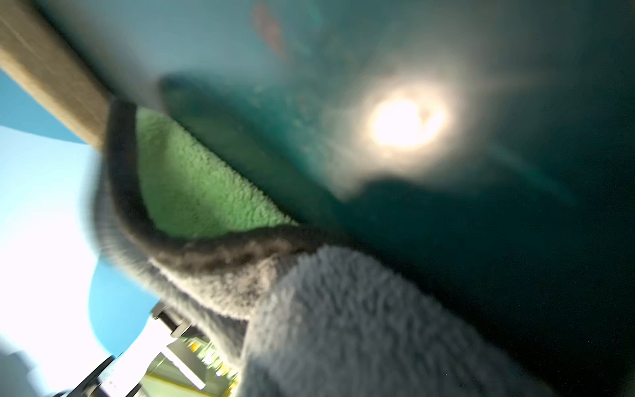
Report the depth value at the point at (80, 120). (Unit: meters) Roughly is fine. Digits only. 0.15
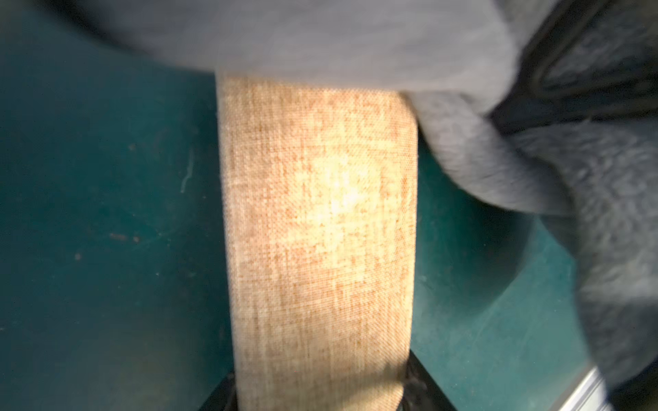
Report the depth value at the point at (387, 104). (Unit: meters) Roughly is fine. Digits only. 0.06
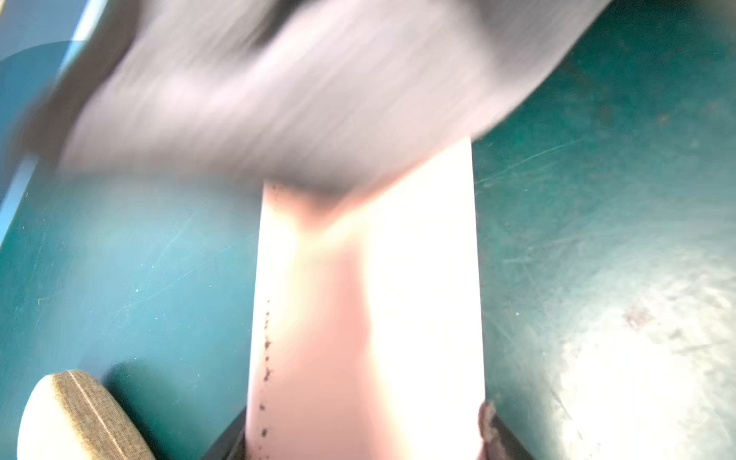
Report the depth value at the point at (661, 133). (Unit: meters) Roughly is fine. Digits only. 0.08
